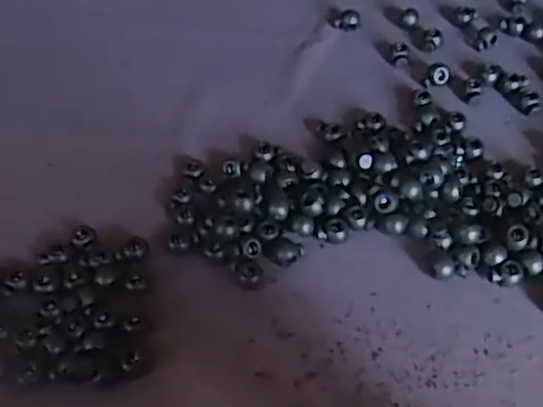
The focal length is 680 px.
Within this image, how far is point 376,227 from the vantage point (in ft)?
1.317

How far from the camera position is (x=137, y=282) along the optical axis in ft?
1.222

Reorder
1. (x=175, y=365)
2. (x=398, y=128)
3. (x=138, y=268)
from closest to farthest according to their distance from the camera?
(x=175, y=365), (x=138, y=268), (x=398, y=128)

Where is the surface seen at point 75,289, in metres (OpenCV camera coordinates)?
(-0.105, 0.047, 0.365)

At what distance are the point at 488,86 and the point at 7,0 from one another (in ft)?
1.187

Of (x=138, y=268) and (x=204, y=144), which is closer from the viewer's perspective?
(x=138, y=268)

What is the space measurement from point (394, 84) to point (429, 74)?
0.027 metres

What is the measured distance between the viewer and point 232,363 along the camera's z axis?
1.146 ft

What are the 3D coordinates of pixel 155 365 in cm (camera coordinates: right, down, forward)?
(-5.9, 8.3, 34.4)

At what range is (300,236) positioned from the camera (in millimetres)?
395

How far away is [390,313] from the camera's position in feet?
1.221

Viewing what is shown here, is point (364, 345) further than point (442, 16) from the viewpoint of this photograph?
No

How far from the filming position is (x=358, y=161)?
0.413 meters

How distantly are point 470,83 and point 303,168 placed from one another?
14.2 centimetres

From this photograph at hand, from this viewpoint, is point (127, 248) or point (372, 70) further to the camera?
point (372, 70)

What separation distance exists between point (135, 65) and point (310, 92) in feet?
0.436

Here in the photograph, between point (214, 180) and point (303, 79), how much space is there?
0.116m

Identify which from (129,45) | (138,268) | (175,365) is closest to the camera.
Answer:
(175,365)

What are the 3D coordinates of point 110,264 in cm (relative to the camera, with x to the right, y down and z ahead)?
(-8.9, 3.4, 37.8)

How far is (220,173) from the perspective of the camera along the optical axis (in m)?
0.421

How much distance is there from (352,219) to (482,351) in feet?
0.348

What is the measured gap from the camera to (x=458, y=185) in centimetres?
41.5

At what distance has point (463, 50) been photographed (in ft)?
1.645
